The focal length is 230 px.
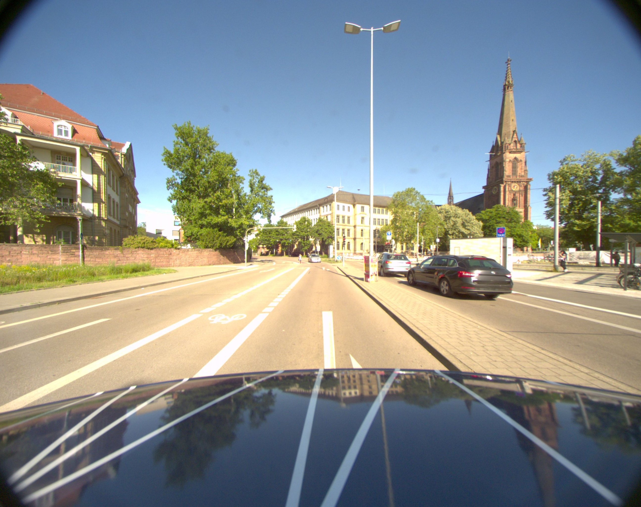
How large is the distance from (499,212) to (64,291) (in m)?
101

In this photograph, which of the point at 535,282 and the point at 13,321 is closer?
the point at 13,321

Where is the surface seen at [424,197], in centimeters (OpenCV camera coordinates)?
(2926, -1650, 6406)

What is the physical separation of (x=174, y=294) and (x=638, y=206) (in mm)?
65144

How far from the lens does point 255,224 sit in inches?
1432

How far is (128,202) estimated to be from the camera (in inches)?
1701

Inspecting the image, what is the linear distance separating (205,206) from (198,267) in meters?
9.27

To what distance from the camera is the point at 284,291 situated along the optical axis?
34.0 ft

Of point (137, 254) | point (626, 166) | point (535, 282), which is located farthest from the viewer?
point (626, 166)

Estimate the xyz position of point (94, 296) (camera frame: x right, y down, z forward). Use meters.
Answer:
(-9.49, 1.69, 9.40)

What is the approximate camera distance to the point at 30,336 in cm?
508

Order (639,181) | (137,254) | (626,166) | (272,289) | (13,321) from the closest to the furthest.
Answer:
(13,321) → (272,289) → (137,254) → (639,181) → (626,166)

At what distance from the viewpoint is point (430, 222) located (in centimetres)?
6158

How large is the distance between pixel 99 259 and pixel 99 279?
38.0 feet

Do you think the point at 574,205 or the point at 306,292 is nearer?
the point at 306,292

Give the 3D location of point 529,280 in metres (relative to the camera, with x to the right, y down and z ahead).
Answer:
(12.66, 1.51, 13.73)

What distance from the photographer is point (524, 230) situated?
74686 millimetres

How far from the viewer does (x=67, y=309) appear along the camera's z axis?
762 centimetres

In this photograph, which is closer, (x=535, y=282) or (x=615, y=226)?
(x=535, y=282)

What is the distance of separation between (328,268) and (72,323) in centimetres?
1985

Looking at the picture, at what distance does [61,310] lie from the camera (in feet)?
24.6

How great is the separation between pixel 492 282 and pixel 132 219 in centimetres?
6161

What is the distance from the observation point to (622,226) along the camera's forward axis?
36608mm
